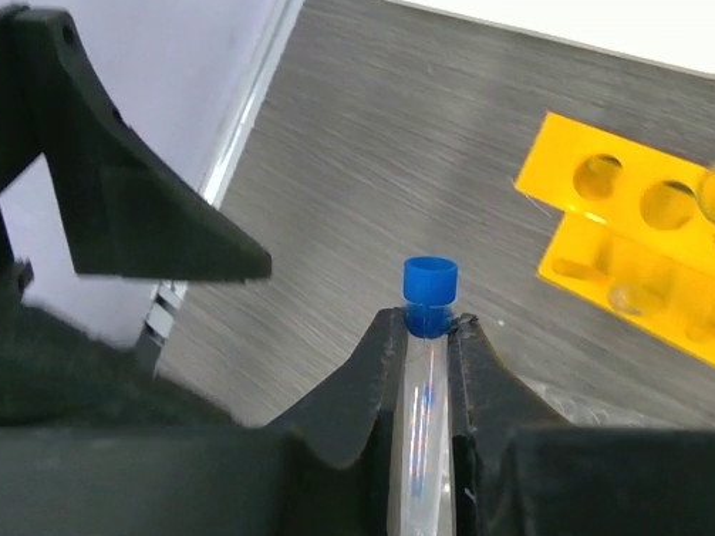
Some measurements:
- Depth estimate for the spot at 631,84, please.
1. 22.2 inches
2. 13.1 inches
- 2
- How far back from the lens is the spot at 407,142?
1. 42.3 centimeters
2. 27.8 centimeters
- 1
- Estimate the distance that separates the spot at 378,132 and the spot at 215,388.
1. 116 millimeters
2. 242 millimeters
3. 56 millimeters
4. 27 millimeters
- 2
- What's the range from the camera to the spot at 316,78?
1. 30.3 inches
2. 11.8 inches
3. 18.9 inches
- 3
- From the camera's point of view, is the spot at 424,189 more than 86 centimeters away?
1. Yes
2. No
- 2
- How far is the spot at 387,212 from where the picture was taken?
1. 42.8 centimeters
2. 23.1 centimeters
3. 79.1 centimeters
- 1
